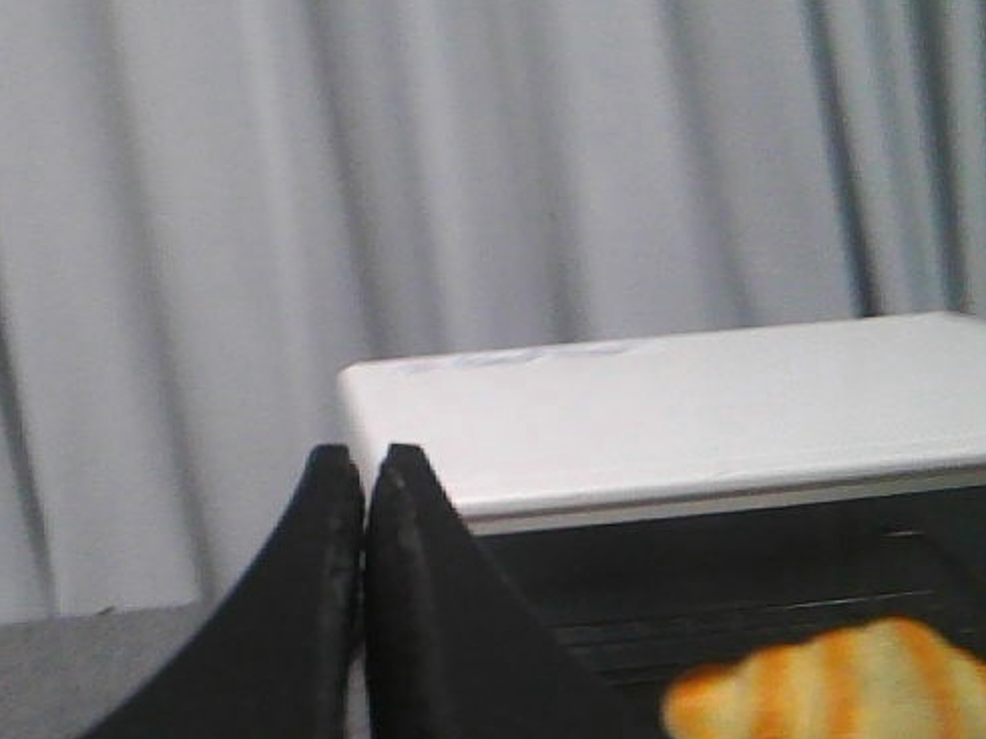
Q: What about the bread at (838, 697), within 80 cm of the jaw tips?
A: yes
